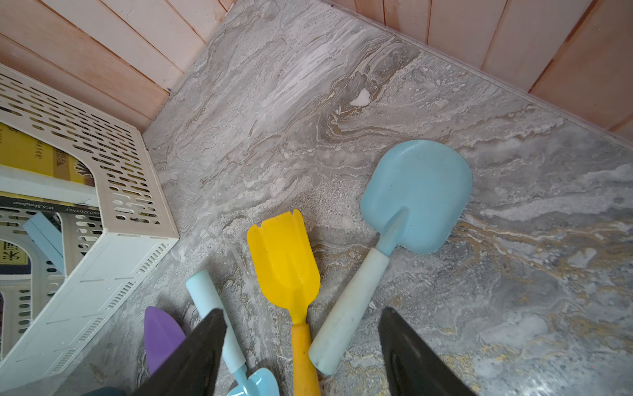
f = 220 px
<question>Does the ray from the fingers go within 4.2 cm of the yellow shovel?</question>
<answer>No</answer>
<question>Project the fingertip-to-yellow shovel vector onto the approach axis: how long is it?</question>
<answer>Along where the gripper points, the separation between its tips and the yellow shovel is 11.5 cm.</answer>
